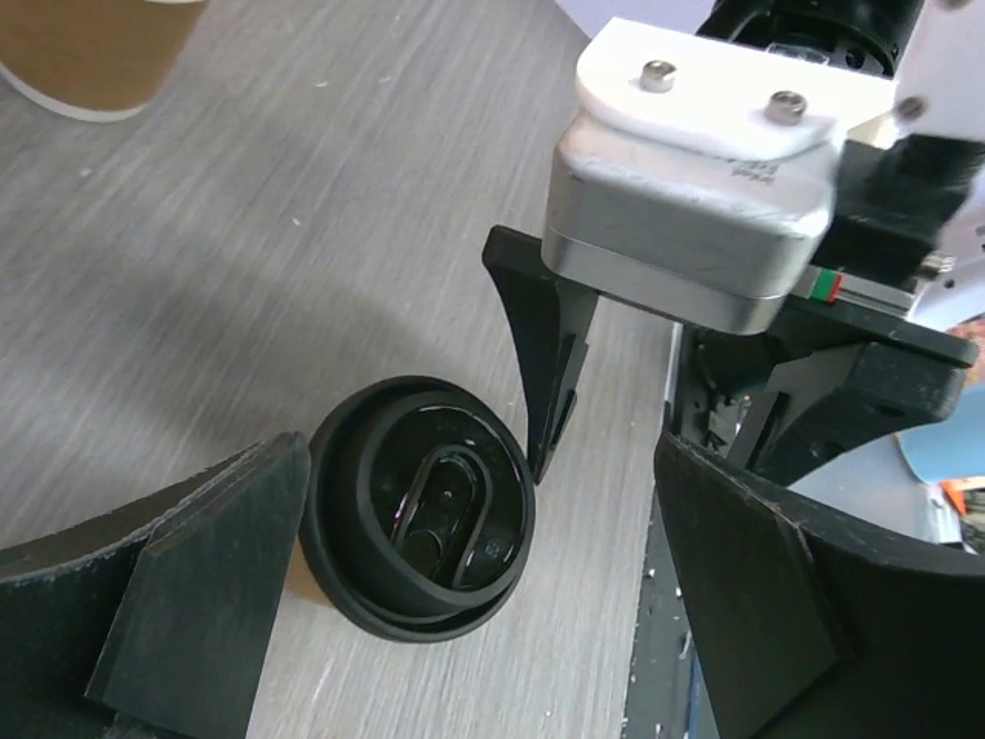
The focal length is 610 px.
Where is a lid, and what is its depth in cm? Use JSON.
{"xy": [419, 511], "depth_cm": 18.7}
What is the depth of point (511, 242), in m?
0.156
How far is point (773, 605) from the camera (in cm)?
9.0
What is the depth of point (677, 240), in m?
0.093
